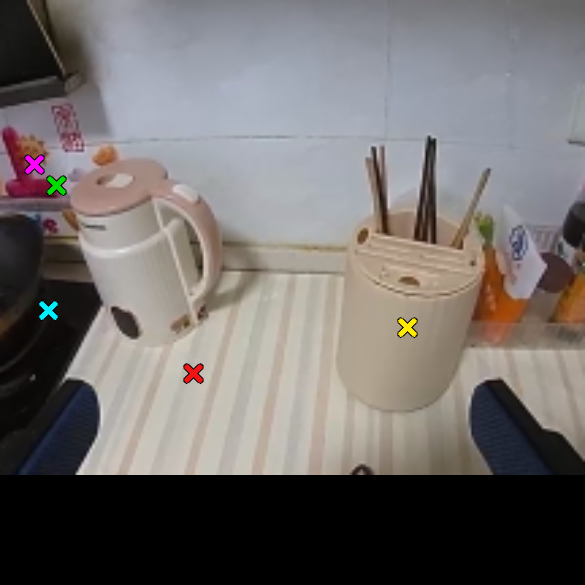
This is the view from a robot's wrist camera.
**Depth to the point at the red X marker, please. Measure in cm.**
55.7cm

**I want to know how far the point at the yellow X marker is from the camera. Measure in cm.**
41.1cm

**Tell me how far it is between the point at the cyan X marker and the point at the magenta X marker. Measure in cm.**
24.7cm

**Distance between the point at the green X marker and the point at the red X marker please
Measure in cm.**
38.7cm

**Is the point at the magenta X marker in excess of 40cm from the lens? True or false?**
true

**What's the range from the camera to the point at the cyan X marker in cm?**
58.2cm

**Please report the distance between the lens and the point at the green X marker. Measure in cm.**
66.6cm

